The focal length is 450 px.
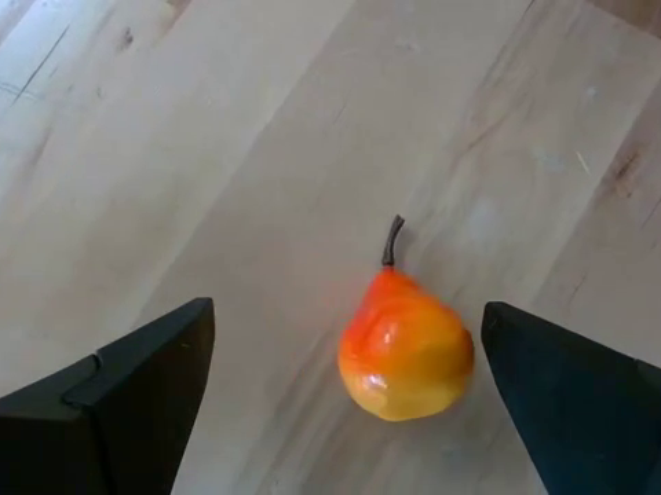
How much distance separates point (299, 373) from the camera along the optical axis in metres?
0.119

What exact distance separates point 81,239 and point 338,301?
0.075 metres

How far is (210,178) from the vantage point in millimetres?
127

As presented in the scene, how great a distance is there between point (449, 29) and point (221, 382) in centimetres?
12.2

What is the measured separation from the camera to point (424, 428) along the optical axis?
11.7 cm

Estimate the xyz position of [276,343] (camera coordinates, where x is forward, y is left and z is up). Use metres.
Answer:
(0.120, 0.015, -0.026)

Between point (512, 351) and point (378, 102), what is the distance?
0.254 ft

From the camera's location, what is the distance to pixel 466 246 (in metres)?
0.125

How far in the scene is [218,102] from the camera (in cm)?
13.0

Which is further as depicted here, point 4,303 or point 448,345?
point 4,303

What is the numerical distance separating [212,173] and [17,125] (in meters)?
0.062

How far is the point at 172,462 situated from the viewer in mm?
82

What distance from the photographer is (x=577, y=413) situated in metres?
0.076

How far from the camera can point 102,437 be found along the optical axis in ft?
0.192

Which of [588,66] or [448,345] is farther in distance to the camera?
[588,66]

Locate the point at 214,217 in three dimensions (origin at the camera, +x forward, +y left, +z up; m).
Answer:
(0.125, 0.033, 0.008)

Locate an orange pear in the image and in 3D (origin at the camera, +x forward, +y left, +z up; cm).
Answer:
(405, 348), at (9.5, -1.6, -2.1)
